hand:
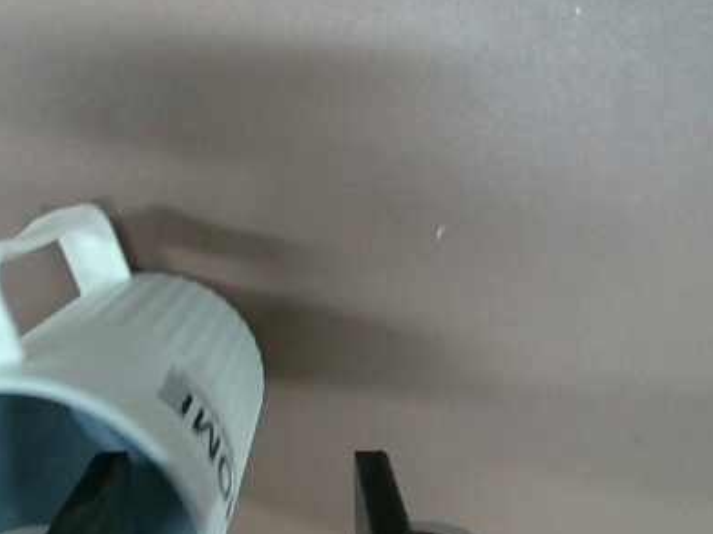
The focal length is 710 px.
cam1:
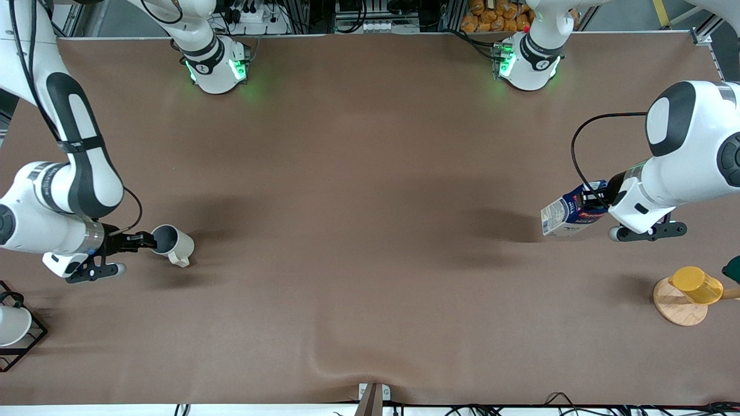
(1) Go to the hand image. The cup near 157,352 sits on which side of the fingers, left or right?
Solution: Left.
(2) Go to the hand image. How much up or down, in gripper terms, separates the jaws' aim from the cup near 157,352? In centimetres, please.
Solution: Up by 2.7 cm.
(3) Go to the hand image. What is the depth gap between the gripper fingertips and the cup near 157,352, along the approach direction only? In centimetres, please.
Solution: 1.4 cm.
